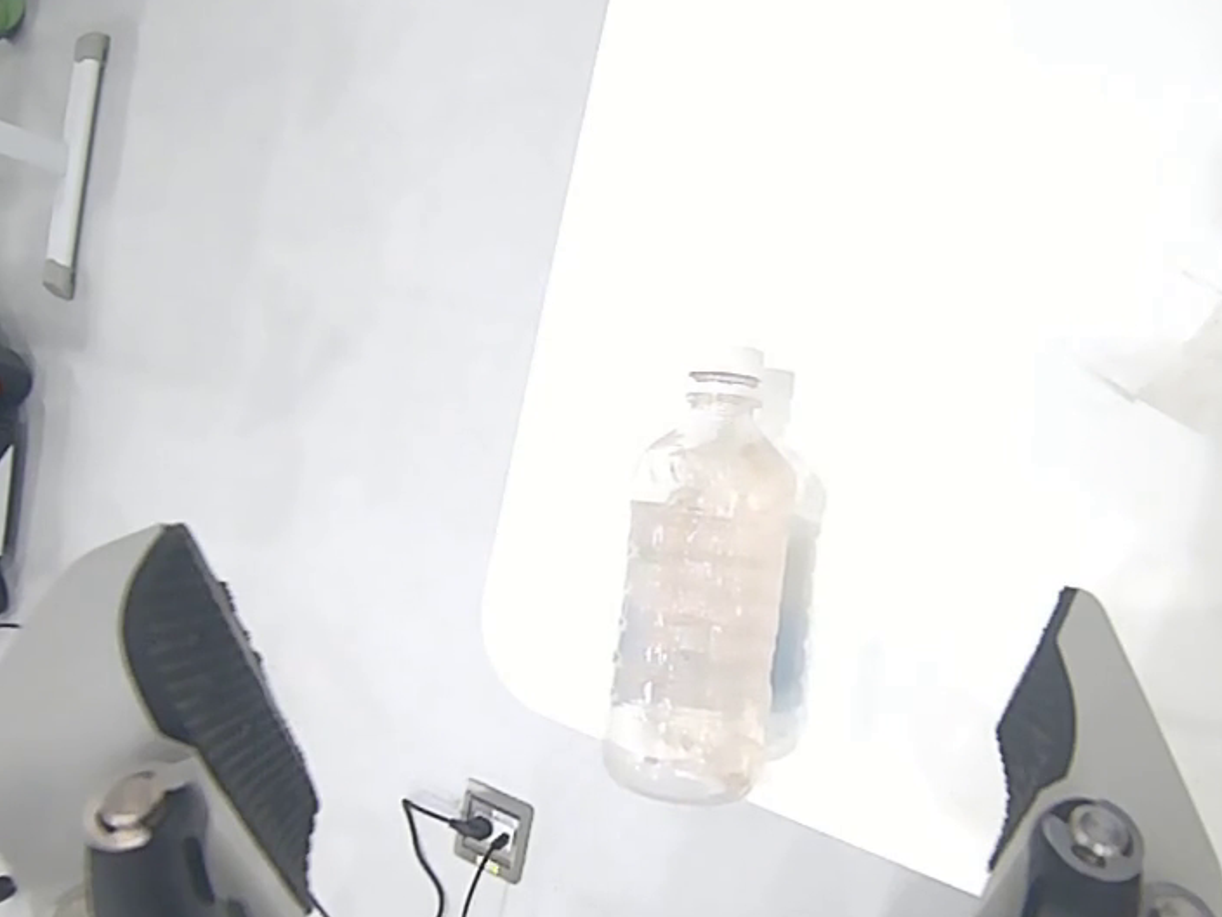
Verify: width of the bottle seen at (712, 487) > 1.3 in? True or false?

True

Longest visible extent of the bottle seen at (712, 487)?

7.4 in

